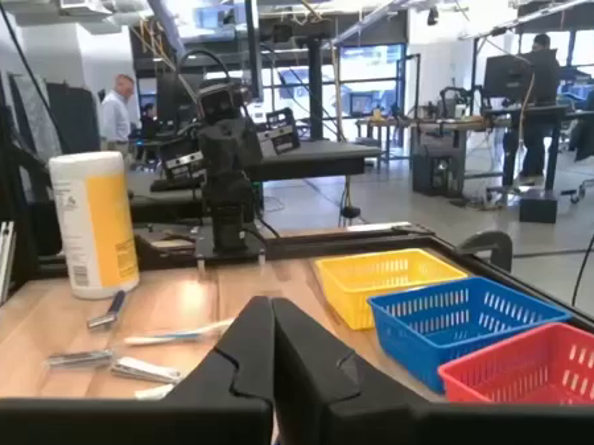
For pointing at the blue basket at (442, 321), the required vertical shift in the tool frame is down.
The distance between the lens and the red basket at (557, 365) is 376 millimetres.
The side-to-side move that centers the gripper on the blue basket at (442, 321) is 226 millimetres right.
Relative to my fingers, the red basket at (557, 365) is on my right.
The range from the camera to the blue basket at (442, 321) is 490 millimetres.
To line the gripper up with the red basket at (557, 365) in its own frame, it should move 274 millimetres right and 179 millimetres down.
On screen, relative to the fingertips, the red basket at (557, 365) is lower.
